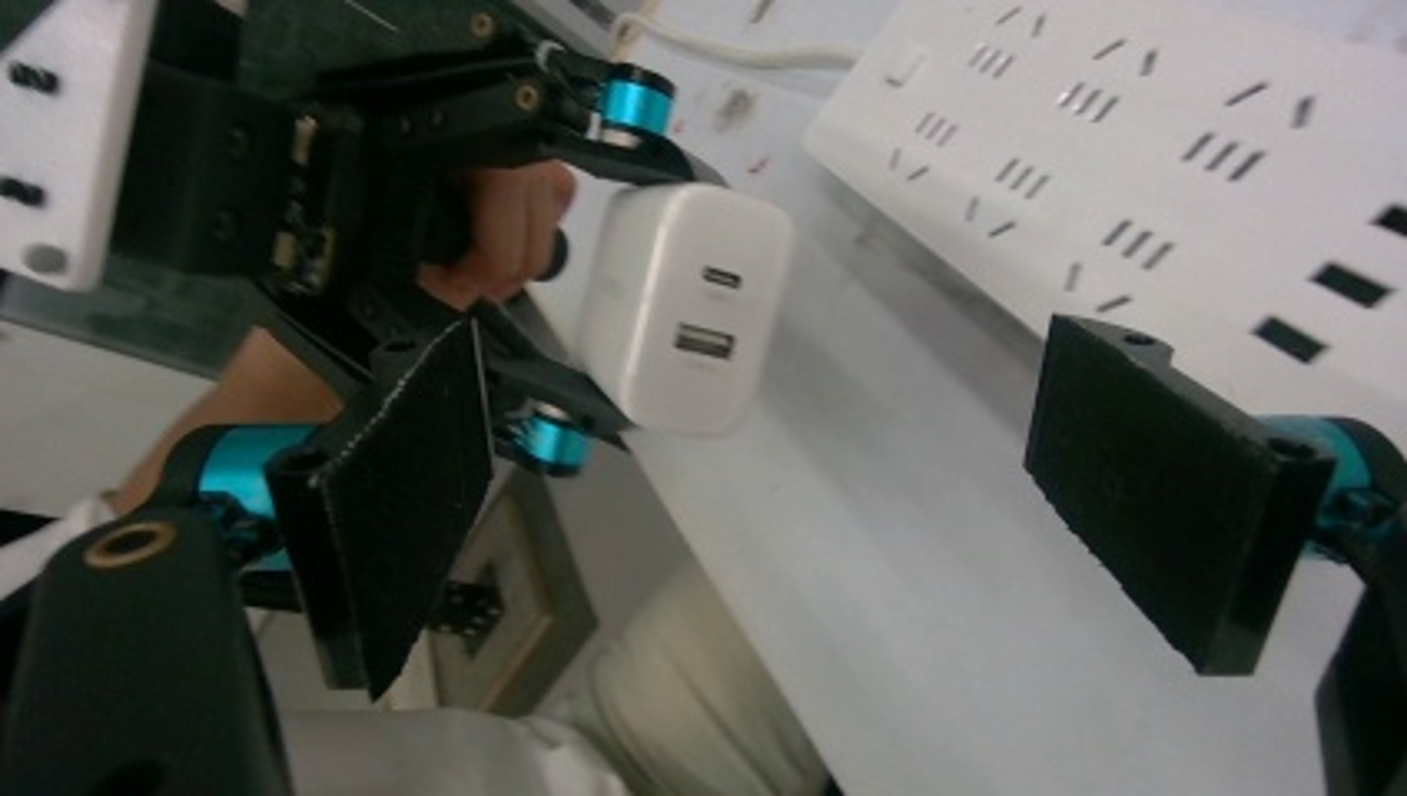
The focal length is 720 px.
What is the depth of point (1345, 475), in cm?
7.7
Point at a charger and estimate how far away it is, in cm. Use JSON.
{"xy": [688, 306], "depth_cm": 13.4}
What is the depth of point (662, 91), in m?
0.156
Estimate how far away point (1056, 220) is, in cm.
18.8
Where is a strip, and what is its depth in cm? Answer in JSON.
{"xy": [1163, 150], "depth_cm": 17.3}
